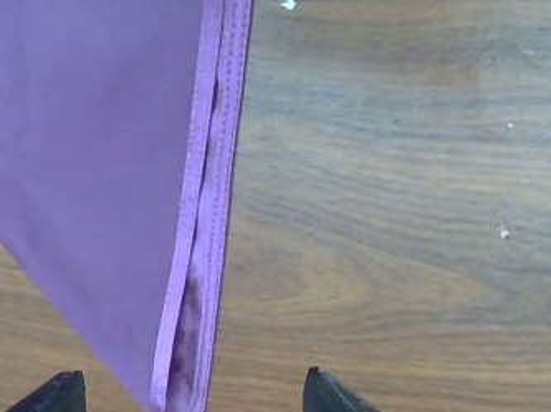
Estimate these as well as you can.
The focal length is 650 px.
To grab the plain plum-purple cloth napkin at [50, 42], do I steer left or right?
Left.

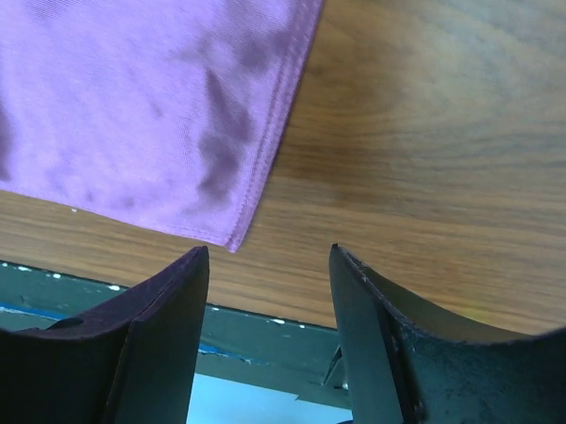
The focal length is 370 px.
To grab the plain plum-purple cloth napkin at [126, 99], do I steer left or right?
Left.

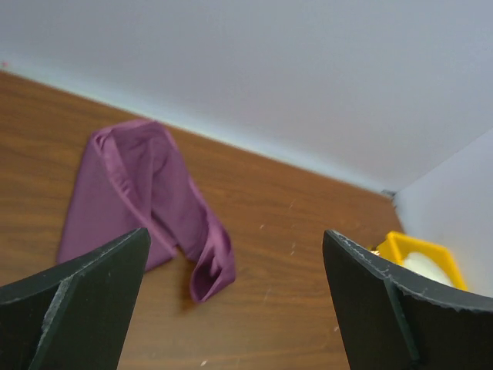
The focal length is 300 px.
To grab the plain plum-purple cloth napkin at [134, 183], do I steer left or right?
Left.

